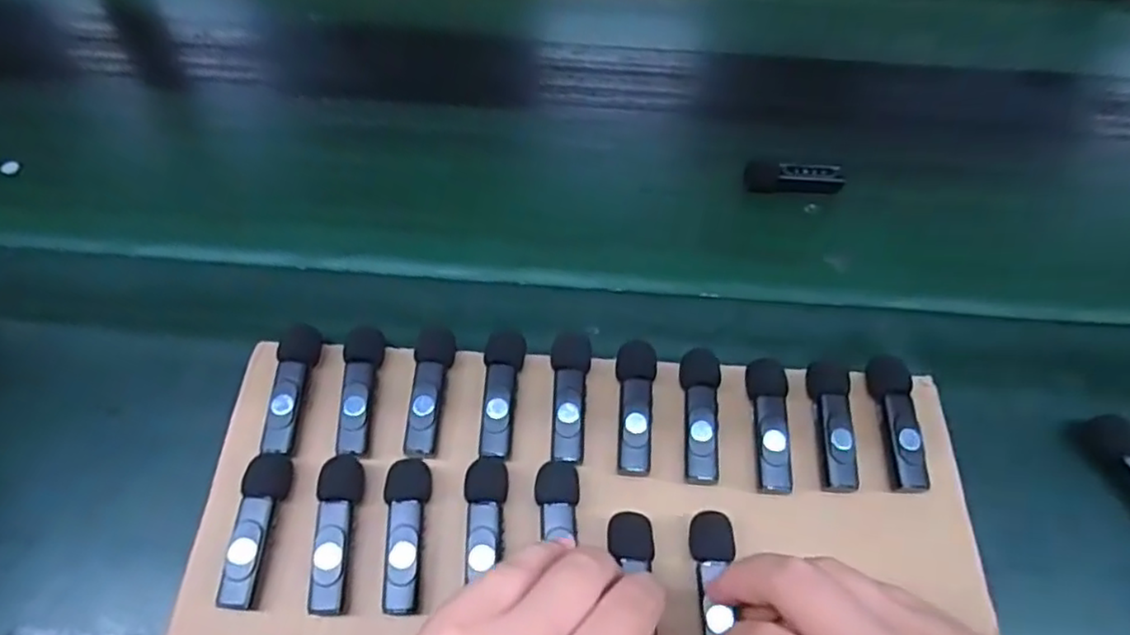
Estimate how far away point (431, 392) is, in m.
0.31
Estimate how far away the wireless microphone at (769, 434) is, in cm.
31.2
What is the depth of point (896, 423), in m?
0.31
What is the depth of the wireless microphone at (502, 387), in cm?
32.0
